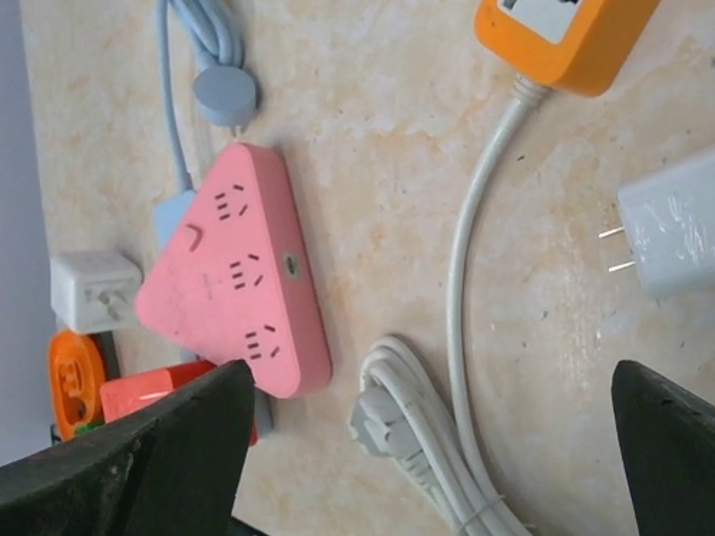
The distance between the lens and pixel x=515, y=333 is 0.27 metres.
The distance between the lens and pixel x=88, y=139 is 0.65 metres.
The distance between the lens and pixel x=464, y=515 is 0.26 metres.
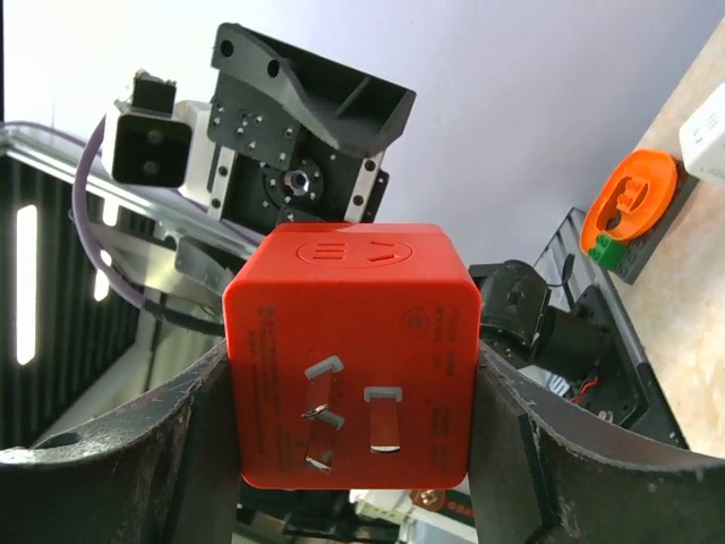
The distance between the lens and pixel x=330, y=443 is 0.12 metres.
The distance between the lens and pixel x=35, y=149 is 0.80 metres.
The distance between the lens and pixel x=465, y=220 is 0.77 metres.
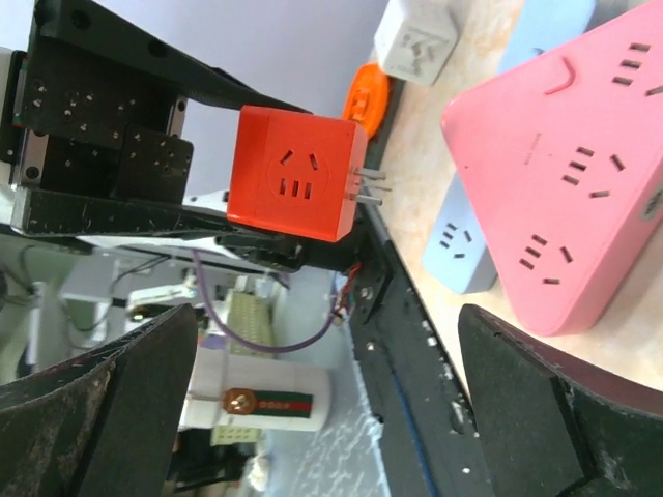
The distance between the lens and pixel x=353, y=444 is 0.43 metres.
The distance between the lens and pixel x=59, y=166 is 0.22 metres.
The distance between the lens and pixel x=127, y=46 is 0.21 metres.
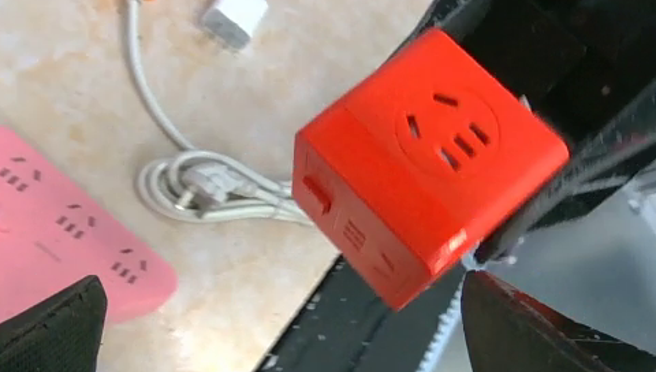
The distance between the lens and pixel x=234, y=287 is 0.44 metres.
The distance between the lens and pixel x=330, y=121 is 0.17 metres.
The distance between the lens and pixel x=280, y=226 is 0.48 metres.
